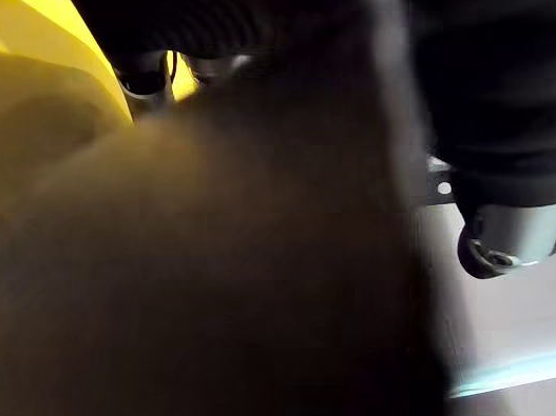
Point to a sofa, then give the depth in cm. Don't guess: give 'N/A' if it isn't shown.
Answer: N/A
Which one's further back, the dark housing at column 253, row 291 or the point at column 542, row 393? Don't guess: give 'N/A' if it isn't shown.
Answer: The point at column 542, row 393 is the more distant one.
